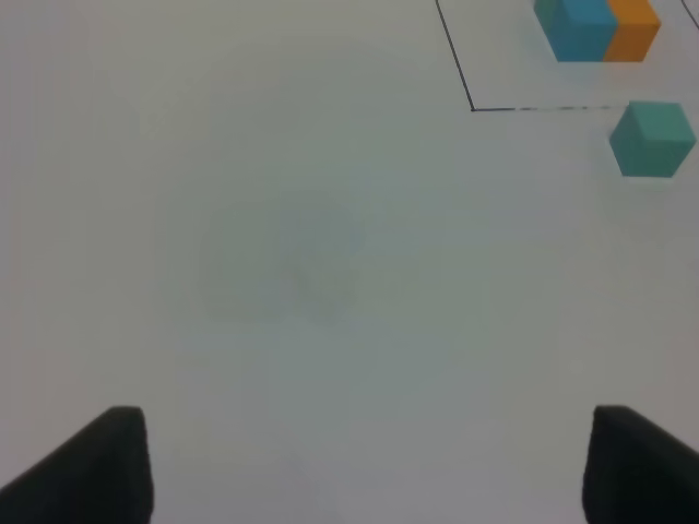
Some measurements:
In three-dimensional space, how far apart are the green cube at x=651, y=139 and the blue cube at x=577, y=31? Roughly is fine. 137 mm
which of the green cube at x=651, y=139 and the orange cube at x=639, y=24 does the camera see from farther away the orange cube
